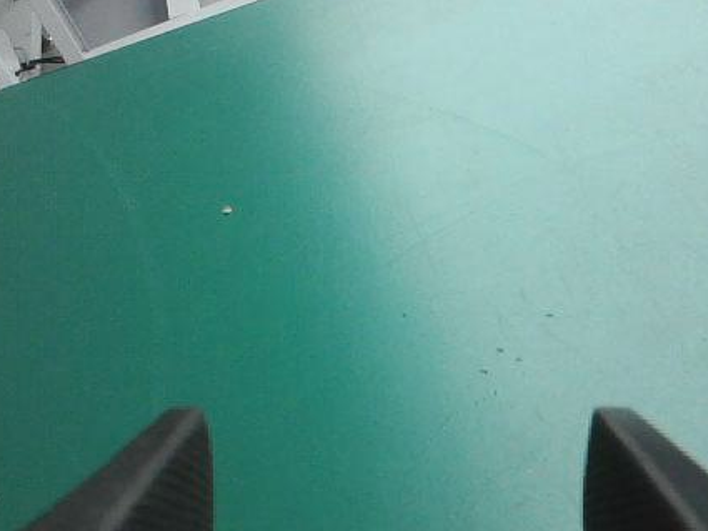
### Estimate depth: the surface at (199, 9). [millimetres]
approx. 2545 mm

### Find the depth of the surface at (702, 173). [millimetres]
approx. 422 mm

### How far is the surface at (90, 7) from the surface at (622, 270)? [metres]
approx. 3.054 m

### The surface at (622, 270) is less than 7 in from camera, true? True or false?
false

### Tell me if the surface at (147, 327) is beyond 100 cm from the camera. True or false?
false

